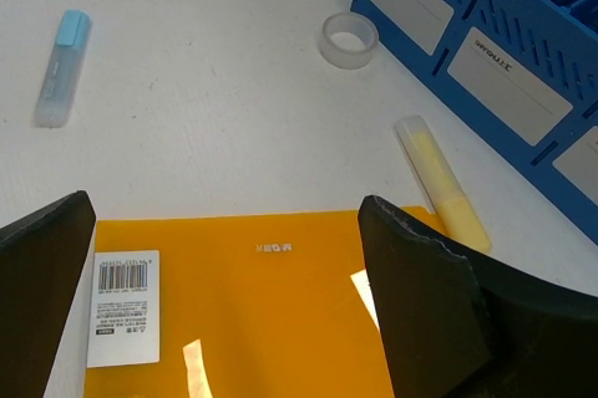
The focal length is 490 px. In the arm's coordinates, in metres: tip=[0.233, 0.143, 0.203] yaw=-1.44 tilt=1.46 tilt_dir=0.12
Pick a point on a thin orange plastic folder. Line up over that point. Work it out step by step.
Thin orange plastic folder: pixel (272, 353)
Spot straight below the gripper: (218, 339)
Error right in the image: about 0.033 m
Error up in the image: about -0.008 m
Image right, in the arm's axes = (cos(yaw), sin(yaw)) = (cos(-1.44), sin(-1.44)) = (0.130, -0.991)
Image up, in the arm's axes = (-sin(yaw), cos(yaw)) = (0.991, 0.130)
Move = error right * image right + error up * image up = 0.033 * (0.130, -0.991) + (-0.008) * (0.991, 0.130) = (-0.004, -0.034) m
Goal = tip + move = (0.233, 0.143) + (-0.004, -0.034) = (0.229, 0.109) m
Distance to move = sqrt((-0.004)^2 + (-0.034)^2) = 0.034 m
Lined up before the move (within 0.02 m)? 0.034 >= 0.02, so no
